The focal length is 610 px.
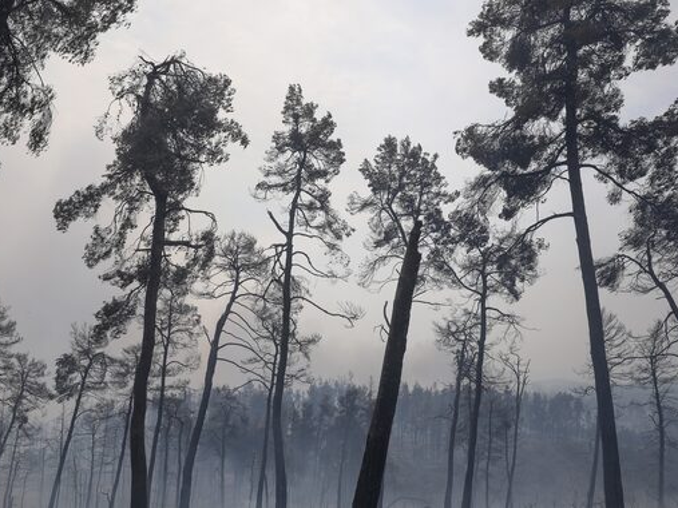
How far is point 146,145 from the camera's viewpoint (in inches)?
519

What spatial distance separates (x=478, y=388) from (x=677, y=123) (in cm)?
1323

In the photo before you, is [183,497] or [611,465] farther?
[183,497]

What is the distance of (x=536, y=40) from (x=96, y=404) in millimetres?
33991

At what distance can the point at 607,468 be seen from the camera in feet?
41.0

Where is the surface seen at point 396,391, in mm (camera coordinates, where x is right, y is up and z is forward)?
(750, -1802, 8060)

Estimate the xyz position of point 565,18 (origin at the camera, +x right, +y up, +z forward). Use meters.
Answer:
(5.24, 5.49, 14.49)

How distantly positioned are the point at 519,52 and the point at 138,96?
9168mm

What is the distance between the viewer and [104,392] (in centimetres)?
3579

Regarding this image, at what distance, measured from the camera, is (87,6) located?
419 inches

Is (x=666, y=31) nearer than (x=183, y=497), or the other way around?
(x=666, y=31)

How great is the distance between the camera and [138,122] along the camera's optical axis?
13755 millimetres

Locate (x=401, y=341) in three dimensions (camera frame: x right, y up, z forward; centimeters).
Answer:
(84, -118, 825)

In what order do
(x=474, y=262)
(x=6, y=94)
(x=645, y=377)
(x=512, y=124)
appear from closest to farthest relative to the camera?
(x=6, y=94) → (x=512, y=124) → (x=474, y=262) → (x=645, y=377)

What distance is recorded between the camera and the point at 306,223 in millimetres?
20534

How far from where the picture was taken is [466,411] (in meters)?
60.9

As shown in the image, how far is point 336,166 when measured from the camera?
2090 cm

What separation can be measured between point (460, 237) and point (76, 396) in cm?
2717

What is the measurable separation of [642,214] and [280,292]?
11.7 metres

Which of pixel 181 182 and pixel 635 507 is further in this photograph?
pixel 635 507

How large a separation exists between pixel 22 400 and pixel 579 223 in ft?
115

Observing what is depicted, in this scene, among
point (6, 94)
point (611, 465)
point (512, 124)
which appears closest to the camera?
point (6, 94)

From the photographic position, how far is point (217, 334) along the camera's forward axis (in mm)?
25136
